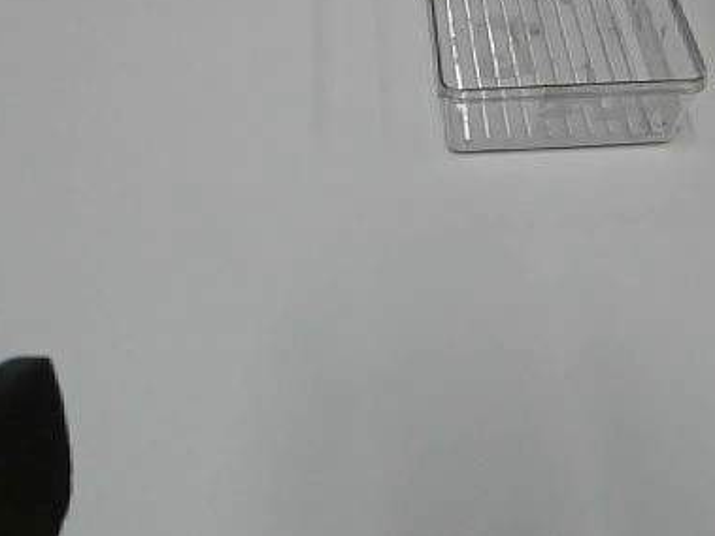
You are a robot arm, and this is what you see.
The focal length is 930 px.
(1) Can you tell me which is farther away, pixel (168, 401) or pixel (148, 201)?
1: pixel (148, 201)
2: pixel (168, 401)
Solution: 1
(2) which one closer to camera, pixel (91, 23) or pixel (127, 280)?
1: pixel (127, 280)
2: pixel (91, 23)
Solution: 1
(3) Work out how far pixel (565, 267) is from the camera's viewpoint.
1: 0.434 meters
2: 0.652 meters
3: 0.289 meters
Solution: 1
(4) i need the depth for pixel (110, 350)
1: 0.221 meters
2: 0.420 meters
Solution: 2
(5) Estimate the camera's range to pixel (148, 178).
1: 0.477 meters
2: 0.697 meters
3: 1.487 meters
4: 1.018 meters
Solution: 1
